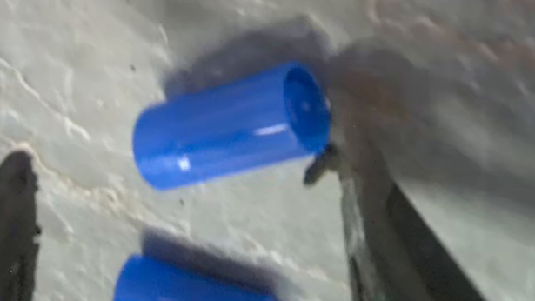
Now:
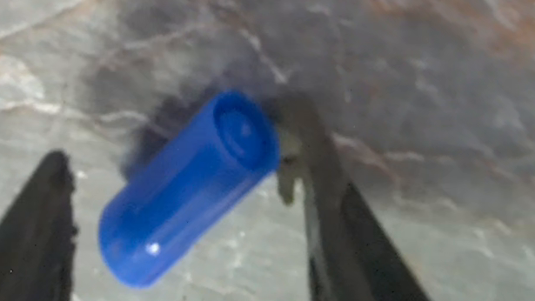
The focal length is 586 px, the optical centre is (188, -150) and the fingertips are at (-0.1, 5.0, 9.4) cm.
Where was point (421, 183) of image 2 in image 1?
out of view
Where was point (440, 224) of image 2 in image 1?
[420, 48]
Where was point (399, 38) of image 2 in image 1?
out of view
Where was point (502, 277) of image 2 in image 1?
[495, 120]
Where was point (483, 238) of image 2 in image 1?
[468, 67]
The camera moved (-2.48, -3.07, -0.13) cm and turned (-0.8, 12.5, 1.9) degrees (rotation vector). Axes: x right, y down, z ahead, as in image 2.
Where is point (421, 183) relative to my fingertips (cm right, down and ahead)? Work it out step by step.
Match in image 1: out of view, so can't triangulate
Depth ≈ 9.2 cm
Right of the camera ≈ 3.6 cm
Down from the camera ≈ 4.9 cm
Offset = (right, down, depth) - fingertips = (3.6, 4.9, 9.2) - (-0.1, 5.0, 9.4) = (3.7, -0.1, -0.2) cm
Between the fingers? maybe
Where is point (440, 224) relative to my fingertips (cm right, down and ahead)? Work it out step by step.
Match in image 1: (420, 48)
Lens distortion: small
Without the rotation = (420, 48) rotated by (0.8, -12.5, -1.9) degrees = (287, 22)
Parallax in y = 22 - 224 = -202 px
Pixels from centre = 22 - (-150) = 172 px
Depth = (focal length · move down - pixels from centre · move ahead) / parallax = (586 · (-3.07) - 172 · (-0.13)) / (-202) = (-1799.02 - (-22.36)) / (-202) = -1776.66 / (-202) = 8.8 cm
Right of the camera ≈ 3.8 cm
Down from the camera ≈ 5.3 cm
Offset = (right, down, depth) - fingertips = (3.8, 5.3, 8.8) - (-0.1, 5.0, 9.4) = (3.9, 0.3, -0.6) cm
Between the fingers? maybe
